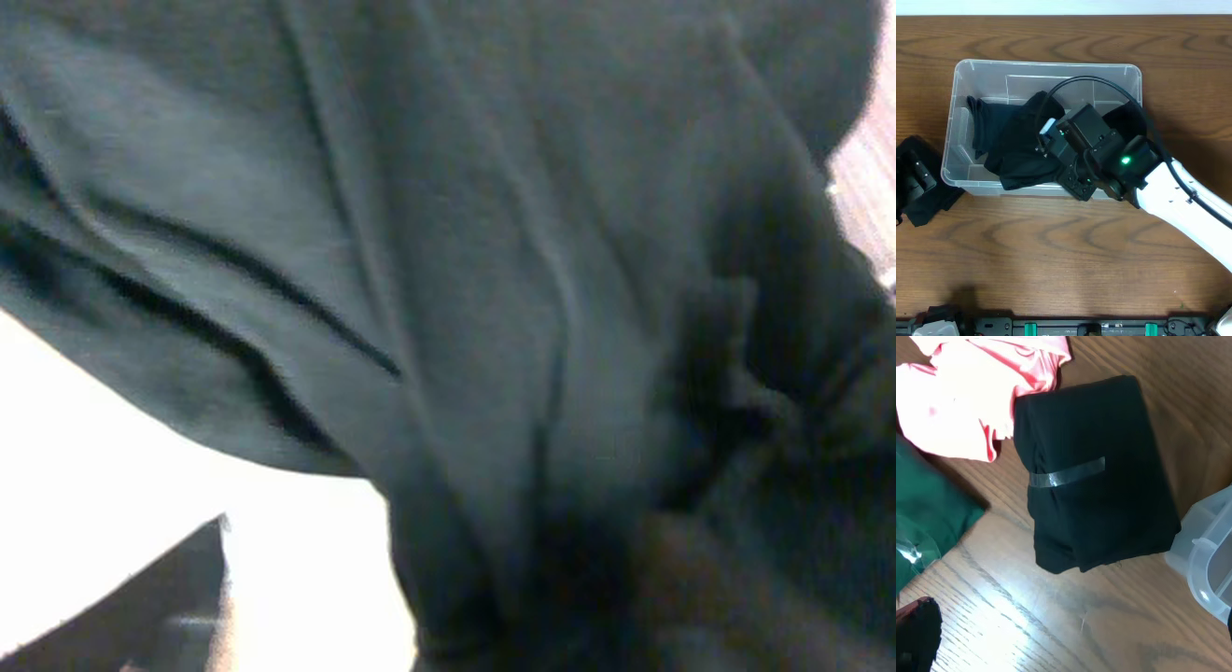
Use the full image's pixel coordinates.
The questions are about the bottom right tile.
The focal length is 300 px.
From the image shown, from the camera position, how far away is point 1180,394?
1.063ft

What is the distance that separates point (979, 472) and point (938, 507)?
6.0 cm

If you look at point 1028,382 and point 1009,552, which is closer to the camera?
point 1028,382

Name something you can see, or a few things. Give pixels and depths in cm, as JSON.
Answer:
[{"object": "crumpled coral-pink cloth", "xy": [979, 392], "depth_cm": 28.9}]

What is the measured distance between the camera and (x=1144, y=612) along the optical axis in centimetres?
30.6

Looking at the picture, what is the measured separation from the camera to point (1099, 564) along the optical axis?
0.266 metres

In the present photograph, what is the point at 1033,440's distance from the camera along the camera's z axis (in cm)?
27.6

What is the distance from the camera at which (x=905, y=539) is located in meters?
0.276

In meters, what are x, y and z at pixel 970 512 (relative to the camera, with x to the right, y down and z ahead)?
(-0.088, 0.008, 0.291)

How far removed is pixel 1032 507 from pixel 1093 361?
0.571 feet

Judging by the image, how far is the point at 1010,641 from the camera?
0.307 m

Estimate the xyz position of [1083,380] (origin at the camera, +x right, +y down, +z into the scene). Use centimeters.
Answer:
(2.2, -13.4, 32.8)

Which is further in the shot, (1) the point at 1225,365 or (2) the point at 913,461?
(1) the point at 1225,365

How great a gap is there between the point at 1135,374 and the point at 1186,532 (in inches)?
7.02

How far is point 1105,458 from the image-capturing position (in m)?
0.277

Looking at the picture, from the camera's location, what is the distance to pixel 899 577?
0.909ft

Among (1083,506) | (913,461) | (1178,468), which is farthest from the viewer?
(1178,468)

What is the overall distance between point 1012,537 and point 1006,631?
95 millimetres
